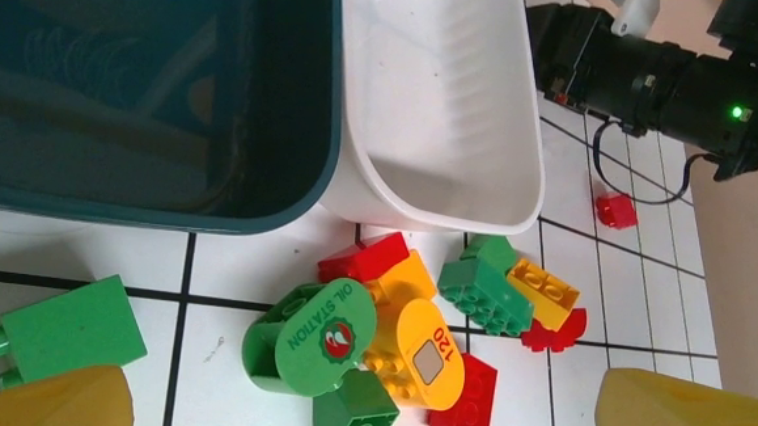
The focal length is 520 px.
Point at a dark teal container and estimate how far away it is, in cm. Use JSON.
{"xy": [142, 36], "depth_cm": 24.4}
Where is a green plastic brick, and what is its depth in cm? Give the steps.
Location: (470, 285)
Endpoints: (447, 264), (527, 329)
Size in pixels = √((527 − 447)² + (329 − 264)²) = 103 px
Actual size ≈ 7.0 cm
Depth = focal length × actual size ÷ size in pixels = 520 × 7.0 ÷ 103 = 35.3 cm
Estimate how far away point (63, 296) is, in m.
0.175
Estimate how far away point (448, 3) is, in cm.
40.1
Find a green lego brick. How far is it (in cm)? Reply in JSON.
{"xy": [354, 416], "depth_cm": 24.1}
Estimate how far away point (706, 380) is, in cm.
60.7
